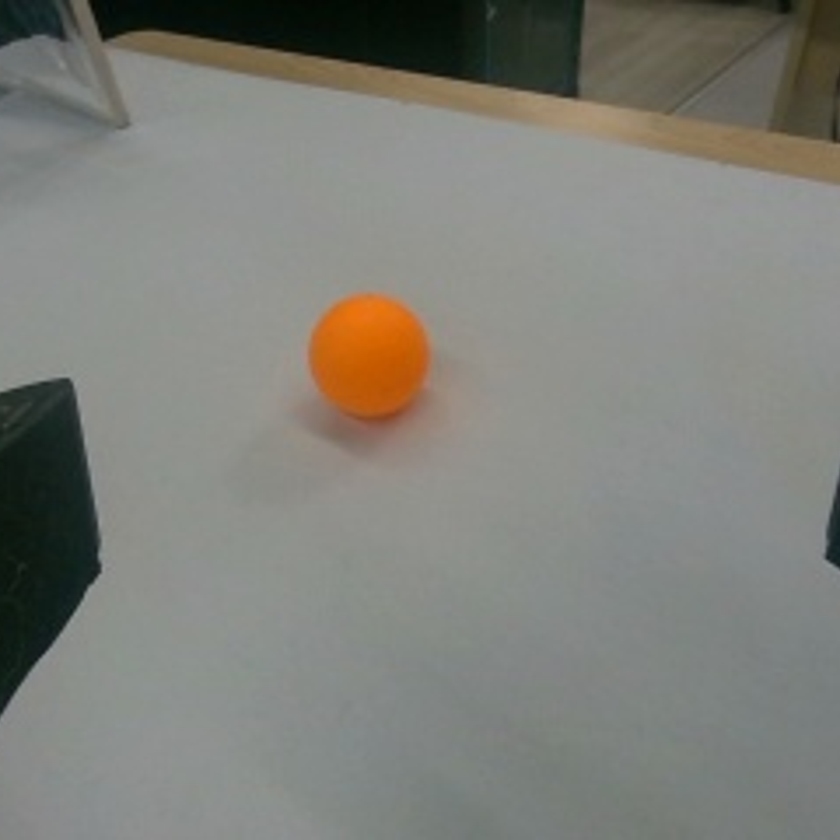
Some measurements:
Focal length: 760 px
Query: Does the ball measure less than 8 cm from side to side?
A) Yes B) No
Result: A)
